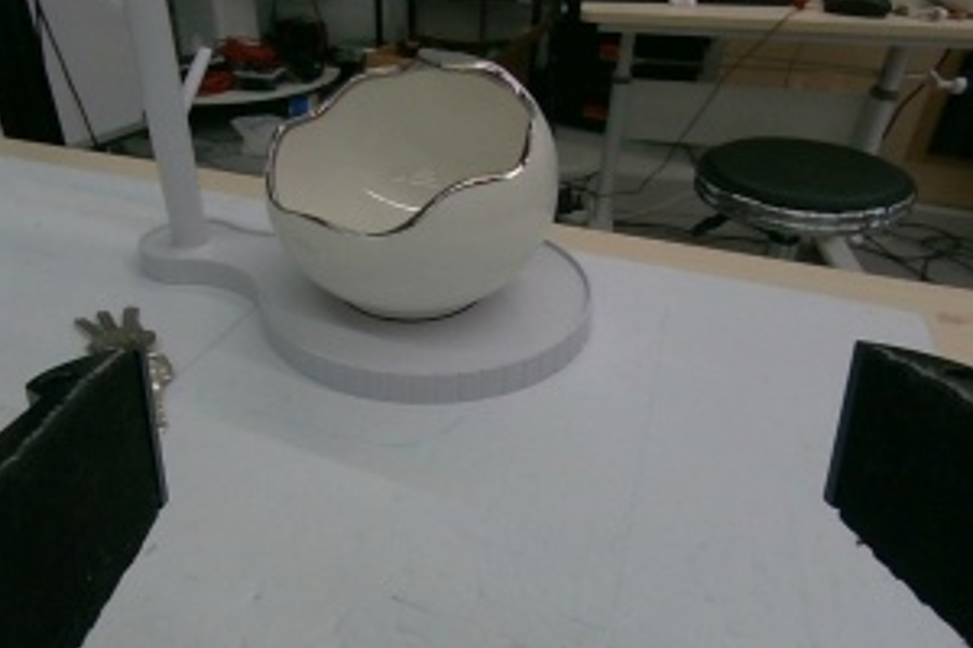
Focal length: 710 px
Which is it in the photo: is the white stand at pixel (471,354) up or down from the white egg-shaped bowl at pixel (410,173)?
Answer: down
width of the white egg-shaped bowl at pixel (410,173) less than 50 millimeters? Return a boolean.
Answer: false
